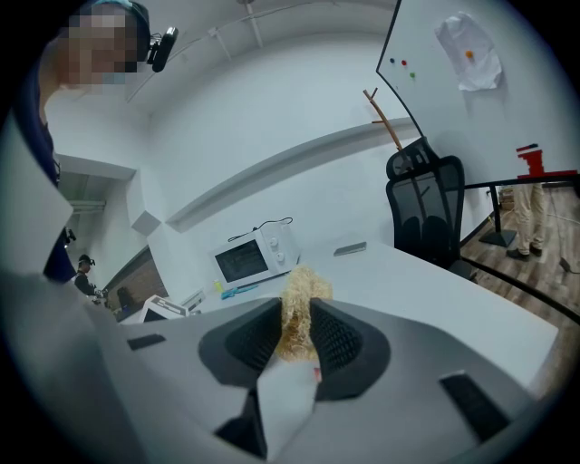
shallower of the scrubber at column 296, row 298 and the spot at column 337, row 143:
the scrubber at column 296, row 298
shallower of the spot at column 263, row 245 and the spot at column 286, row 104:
the spot at column 263, row 245
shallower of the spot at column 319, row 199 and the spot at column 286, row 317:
the spot at column 286, row 317
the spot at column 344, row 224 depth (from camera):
42 inches
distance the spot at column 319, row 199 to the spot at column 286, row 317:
41 inches
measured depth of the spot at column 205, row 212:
46 inches
